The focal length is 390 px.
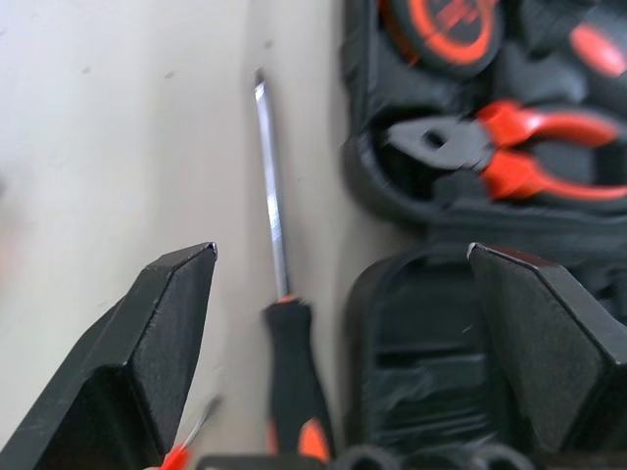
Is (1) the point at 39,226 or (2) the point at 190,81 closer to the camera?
(1) the point at 39,226

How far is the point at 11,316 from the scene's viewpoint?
0.427 feet

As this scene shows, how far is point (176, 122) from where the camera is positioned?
0.16m

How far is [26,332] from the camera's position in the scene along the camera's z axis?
131 mm

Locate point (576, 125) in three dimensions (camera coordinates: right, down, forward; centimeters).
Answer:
(13.5, -5.7, 19.7)

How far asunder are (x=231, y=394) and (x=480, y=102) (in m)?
0.17

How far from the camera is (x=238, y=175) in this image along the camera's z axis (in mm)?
163

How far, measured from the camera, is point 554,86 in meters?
0.20

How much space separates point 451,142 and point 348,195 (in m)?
0.05

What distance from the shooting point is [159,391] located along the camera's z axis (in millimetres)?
68

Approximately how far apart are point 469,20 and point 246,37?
0.10 meters

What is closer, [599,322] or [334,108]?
[599,322]

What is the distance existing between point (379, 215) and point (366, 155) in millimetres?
33

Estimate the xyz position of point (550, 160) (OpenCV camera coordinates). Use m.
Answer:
(0.120, -0.039, 0.195)

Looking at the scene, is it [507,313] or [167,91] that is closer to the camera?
[507,313]

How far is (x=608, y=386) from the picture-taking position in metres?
0.06

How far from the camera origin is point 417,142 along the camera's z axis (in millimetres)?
163

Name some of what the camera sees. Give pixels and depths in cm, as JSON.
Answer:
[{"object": "black-handled screwdriver", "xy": [285, 343], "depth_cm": 15.0}]
